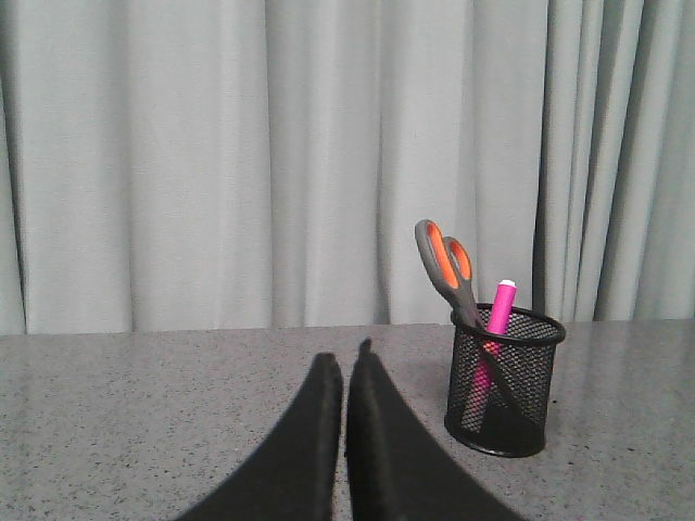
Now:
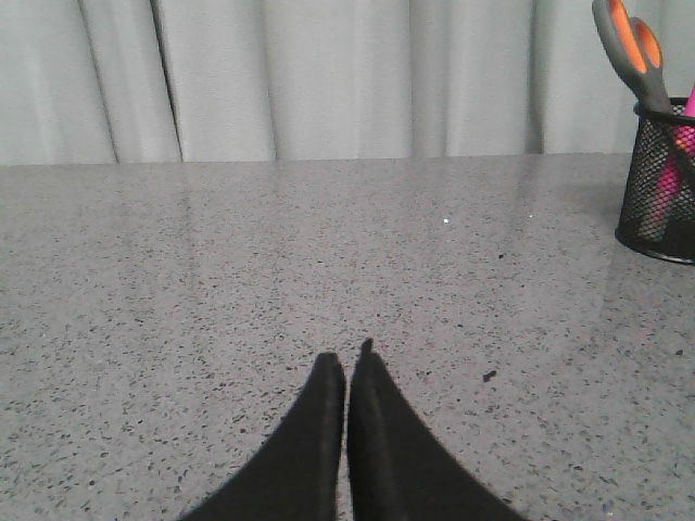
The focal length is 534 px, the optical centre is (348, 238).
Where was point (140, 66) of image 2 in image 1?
out of view
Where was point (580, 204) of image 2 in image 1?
[418, 385]
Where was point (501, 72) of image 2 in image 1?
[351, 253]
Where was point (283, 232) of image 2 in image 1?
[131, 431]
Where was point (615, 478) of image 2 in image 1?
out of view
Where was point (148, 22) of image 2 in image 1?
[4, 197]
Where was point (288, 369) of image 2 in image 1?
out of view
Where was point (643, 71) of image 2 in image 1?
[455, 286]
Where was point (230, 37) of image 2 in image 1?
[93, 215]
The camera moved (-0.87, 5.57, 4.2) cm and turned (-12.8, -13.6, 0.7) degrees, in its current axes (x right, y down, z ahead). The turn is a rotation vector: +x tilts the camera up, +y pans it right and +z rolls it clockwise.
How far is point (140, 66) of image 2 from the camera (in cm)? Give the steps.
In image 1: out of view, so can't triangulate
Depth by eye ≈ 57.8 cm
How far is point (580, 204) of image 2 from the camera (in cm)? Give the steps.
In image 1: (418, 385)
Lens distortion: small
Corrected for the turn = (418, 385) rotated by (12.8, 13.6, -0.7) degrees = (550, 265)
Parallax in y = 265 - 204 = 61 px
Pixels from centre = 265 - 238 = 27 px
Depth = (focal length * move down - pixels from centre * move ahead) / parallax = (534 * 5.57 - 27 * 4.2) / 61 = (2974.38 - 113.4) / 61 = 2860.98 / 61 = 46.9 cm
